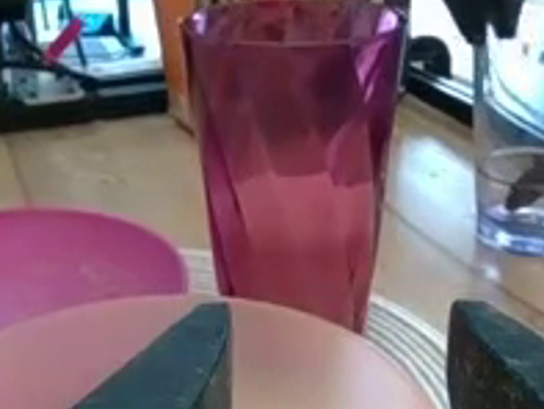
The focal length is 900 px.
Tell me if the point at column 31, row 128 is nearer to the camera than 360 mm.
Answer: no
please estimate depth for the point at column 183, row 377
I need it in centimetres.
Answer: 8.3 cm
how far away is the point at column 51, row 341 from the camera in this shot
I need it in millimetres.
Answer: 316 mm
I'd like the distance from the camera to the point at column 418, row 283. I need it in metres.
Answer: 0.483 m
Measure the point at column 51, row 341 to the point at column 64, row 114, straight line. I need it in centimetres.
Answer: 45.9 cm
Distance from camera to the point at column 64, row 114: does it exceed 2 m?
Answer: no
